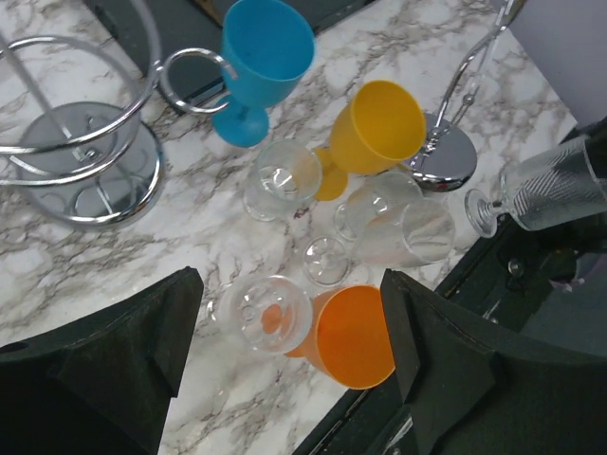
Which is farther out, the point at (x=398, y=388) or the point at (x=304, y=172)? point at (x=398, y=388)
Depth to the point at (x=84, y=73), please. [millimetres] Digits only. 433
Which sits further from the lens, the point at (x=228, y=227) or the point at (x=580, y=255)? point at (x=580, y=255)
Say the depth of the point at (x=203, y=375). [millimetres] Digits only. 414
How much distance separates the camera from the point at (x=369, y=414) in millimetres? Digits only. 470
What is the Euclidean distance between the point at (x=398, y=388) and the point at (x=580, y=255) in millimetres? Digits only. 430
